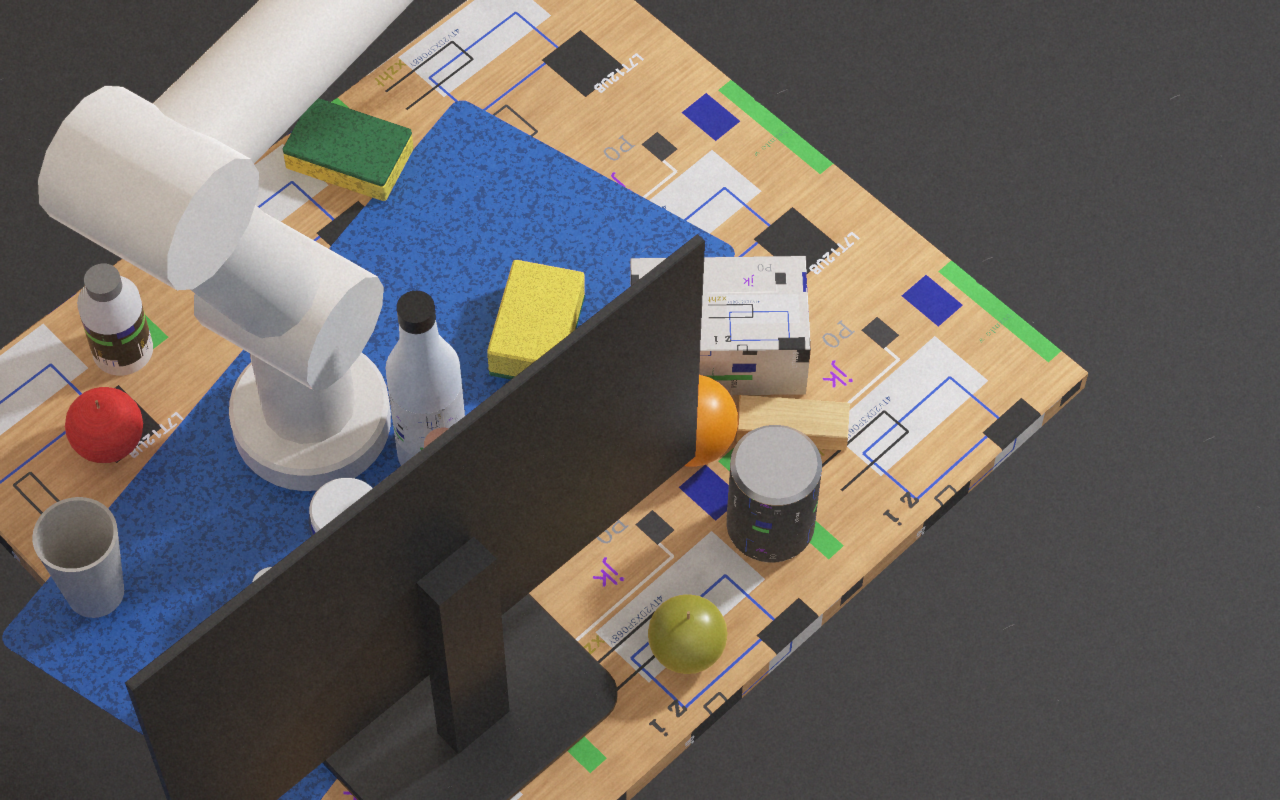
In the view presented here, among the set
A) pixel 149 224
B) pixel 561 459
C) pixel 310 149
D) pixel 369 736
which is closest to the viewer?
pixel 149 224

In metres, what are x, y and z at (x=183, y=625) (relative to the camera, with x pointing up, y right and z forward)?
(-0.185, -0.375, 2.355)

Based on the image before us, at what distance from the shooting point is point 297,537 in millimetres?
2397

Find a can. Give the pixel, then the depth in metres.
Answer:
[773,493], 2.296 metres

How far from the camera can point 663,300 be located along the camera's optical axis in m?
2.05

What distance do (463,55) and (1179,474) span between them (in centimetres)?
117.5

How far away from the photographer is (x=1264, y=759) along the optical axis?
3.22 m

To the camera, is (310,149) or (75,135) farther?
(310,149)

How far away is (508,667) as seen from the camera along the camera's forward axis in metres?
2.33

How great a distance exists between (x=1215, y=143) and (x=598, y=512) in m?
1.66

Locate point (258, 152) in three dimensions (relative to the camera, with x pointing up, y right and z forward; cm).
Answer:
(17.4, -26.8, 201.5)

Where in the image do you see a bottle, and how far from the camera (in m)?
[114, 321], 2.405 m

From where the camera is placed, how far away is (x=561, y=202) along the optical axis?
2.57 meters

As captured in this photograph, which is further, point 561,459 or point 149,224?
point 561,459

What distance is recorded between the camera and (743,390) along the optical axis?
2.46 metres

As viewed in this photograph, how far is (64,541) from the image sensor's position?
7.647 ft

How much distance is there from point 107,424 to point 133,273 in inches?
7.62

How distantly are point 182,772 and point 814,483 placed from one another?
58.4 centimetres

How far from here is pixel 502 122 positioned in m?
2.61
